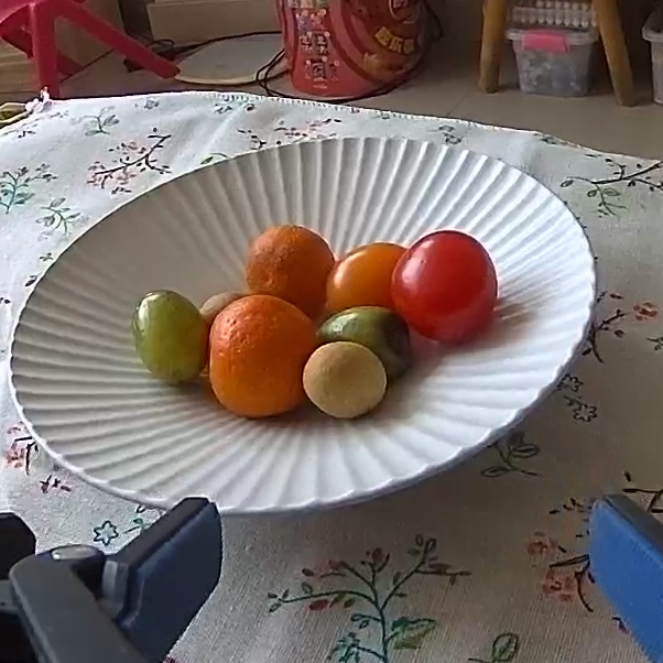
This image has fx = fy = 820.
Say the green fruit at <169, 330> is blown rightward. Does it drift toward the edge or the middle of the image? Answer: the middle
To get the green fruit at <169, 330> out of the picture by the shortest sideways route, do I slide it left or right? Answer: left
Which way should the camera pan to bring the white ridged plate at <144, 439> to the centre of the view, left or right? Answer: left
